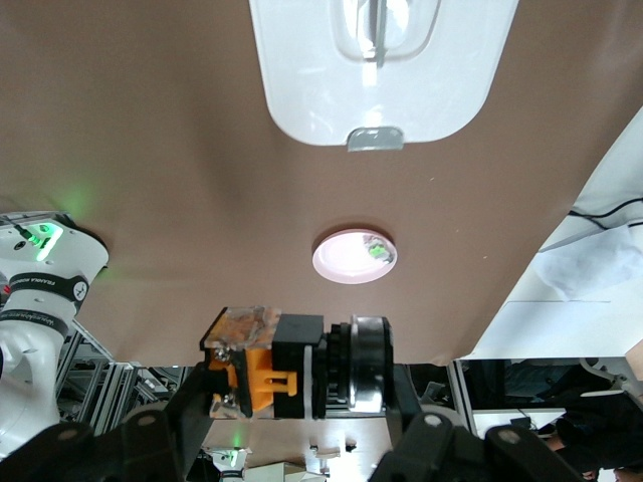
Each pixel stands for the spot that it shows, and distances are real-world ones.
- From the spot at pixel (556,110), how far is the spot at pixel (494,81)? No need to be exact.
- 5 inches
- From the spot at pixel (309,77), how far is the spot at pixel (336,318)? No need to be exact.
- 32 inches
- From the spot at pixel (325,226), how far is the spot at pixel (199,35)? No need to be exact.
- 16 inches
